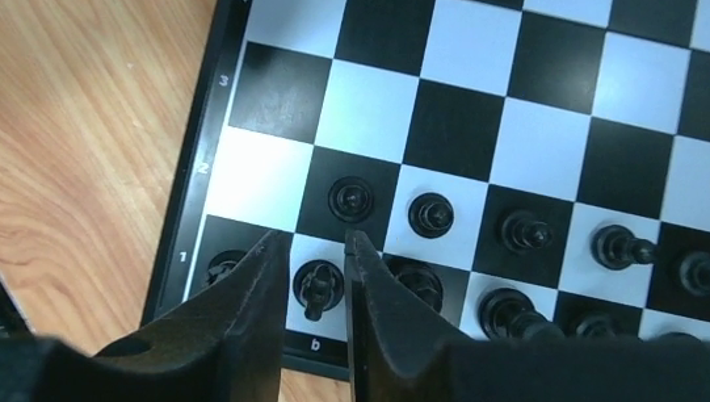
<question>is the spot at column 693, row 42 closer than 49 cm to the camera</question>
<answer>Yes.</answer>
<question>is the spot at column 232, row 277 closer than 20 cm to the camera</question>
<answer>Yes.</answer>
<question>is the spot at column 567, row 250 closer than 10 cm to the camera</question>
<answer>No.</answer>
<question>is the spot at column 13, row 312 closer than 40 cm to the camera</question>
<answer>Yes.</answer>
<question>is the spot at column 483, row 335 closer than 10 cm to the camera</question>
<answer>No.</answer>
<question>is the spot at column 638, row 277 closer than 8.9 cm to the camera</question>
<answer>No.</answer>
